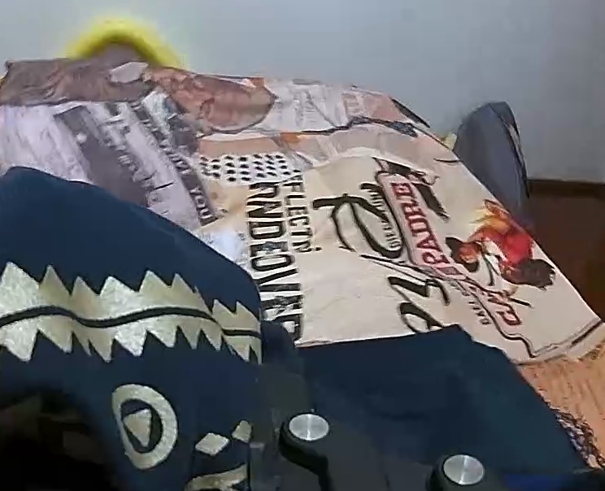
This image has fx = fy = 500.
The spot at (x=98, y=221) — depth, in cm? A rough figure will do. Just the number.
7

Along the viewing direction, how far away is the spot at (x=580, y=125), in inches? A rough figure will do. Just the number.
71

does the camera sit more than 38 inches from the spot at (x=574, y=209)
Yes

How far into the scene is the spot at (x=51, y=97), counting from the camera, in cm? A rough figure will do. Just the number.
55

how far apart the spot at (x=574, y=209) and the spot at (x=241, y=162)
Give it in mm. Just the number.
1763

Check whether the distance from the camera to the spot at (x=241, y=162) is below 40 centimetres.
No

